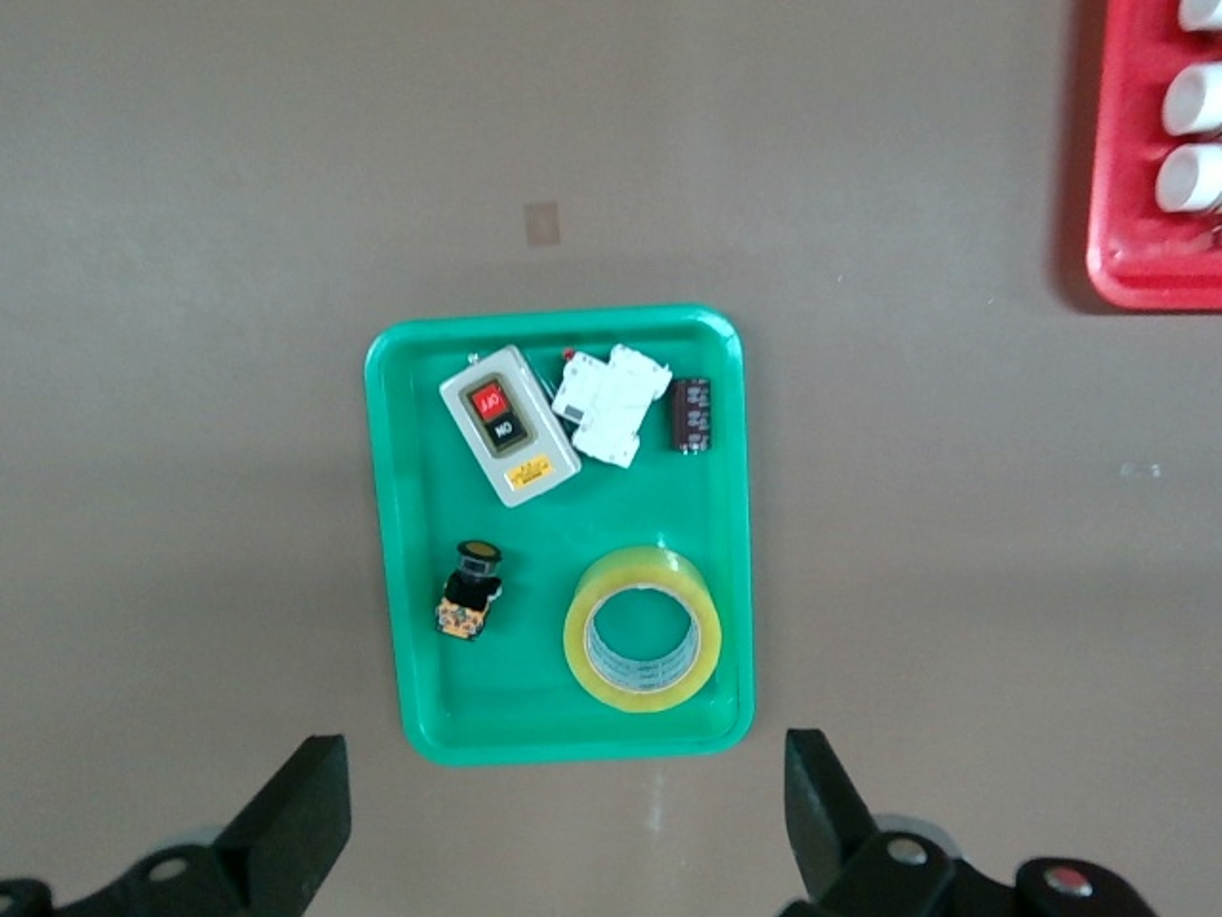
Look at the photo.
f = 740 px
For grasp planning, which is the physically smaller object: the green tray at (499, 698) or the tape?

tape

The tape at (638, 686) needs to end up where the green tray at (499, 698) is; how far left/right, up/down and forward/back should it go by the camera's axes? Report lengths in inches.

left by 4.3, down by 0.9, forward by 1.9

